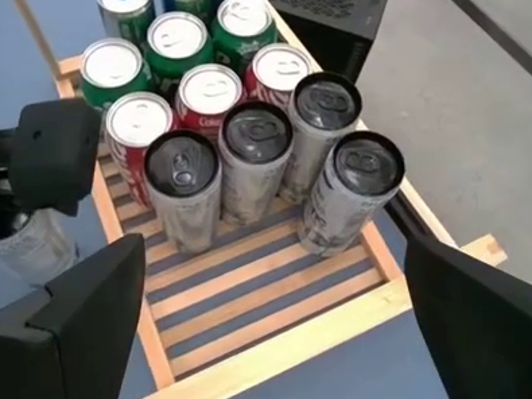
[request] The tall dark-topped can at [182, 158] width in mm?
[reply] Best guess: 52 mm.
[request] So how far is the silver can at [325, 104] from the tall dark-topped can at [182, 158] in mm?
[reply] The distance is about 118 mm.
[request] distance camera the silver can at [325, 104]
Report lengths in mm.
[reply] I'd estimate 338 mm.
